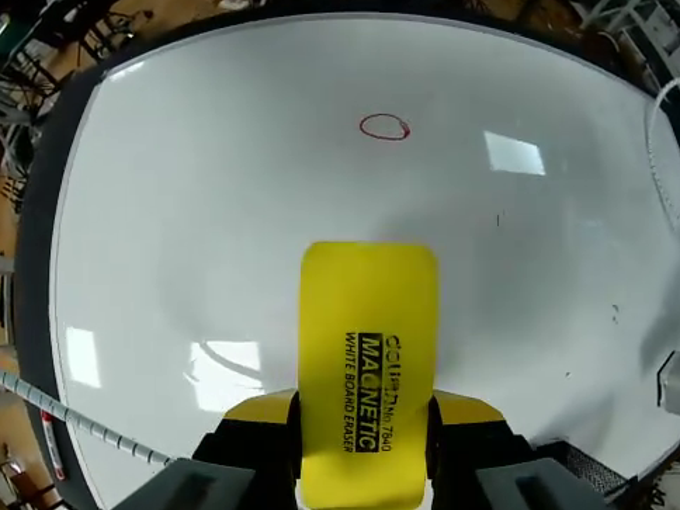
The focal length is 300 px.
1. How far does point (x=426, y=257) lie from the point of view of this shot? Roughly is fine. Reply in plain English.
The picture puts point (x=426, y=257) at a depth of 96 mm.
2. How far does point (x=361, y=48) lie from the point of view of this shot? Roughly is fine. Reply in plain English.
The picture puts point (x=361, y=48) at a depth of 232 mm.
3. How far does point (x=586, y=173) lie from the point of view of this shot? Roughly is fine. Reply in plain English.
The picture puts point (x=586, y=173) at a depth of 206 mm.
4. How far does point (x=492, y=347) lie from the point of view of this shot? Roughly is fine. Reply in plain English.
The picture puts point (x=492, y=347) at a depth of 190 mm.
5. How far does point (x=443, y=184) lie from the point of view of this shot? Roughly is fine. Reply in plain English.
The picture puts point (x=443, y=184) at a depth of 209 mm.
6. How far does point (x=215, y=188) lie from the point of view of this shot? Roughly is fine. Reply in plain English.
The picture puts point (x=215, y=188) at a depth of 216 mm.
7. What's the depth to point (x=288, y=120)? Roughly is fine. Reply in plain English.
The distance from the camera to point (x=288, y=120) comes out to 222 mm.
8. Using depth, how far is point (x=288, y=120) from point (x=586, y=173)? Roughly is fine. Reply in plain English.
Point (x=586, y=173) lies at a distance from point (x=288, y=120) of about 282 mm.
